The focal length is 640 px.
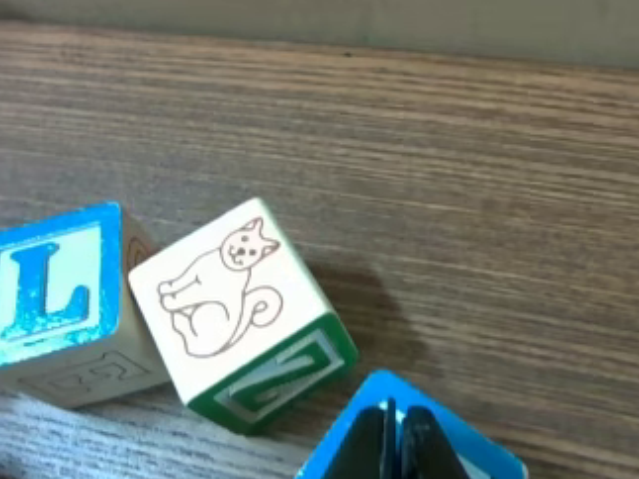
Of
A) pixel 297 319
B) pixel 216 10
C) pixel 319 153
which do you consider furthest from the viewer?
pixel 216 10

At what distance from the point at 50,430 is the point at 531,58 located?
6.08 inches

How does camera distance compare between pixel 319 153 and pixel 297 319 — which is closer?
pixel 297 319

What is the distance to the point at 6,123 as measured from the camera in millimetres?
204

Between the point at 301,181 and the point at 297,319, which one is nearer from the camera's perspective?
the point at 297,319

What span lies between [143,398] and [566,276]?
0.100 meters

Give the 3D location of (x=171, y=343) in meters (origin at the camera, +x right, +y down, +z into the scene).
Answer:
(-0.027, 0.019, 0.124)

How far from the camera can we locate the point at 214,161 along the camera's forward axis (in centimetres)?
18.1

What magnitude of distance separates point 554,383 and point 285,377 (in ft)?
0.186

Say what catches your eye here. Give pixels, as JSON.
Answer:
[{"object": "blue-faced cube", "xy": [471, 462]}]

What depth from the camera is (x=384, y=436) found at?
0.084m

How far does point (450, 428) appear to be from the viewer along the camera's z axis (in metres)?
0.101

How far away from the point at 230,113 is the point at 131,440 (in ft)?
0.297

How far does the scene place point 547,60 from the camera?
175 mm

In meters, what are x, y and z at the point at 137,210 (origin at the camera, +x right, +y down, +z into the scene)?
(-0.048, -0.008, 0.178)

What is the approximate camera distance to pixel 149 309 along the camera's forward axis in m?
0.129

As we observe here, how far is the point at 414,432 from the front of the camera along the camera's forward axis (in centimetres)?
8.3

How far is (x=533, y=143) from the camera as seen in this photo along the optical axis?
0.162m
